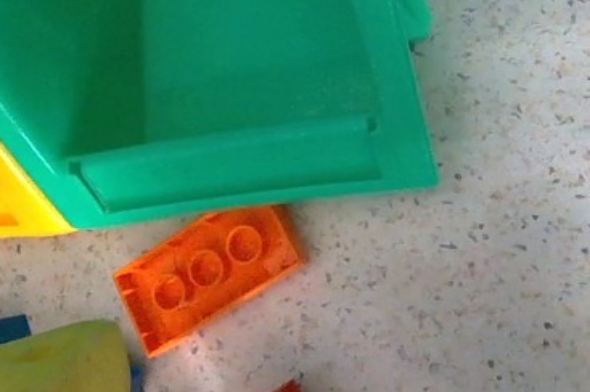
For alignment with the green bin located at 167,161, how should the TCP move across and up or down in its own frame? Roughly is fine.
Left by 6 centimeters, then down by 2 centimeters.

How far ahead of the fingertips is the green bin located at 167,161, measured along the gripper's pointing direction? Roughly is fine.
Approx. 9 centimeters.

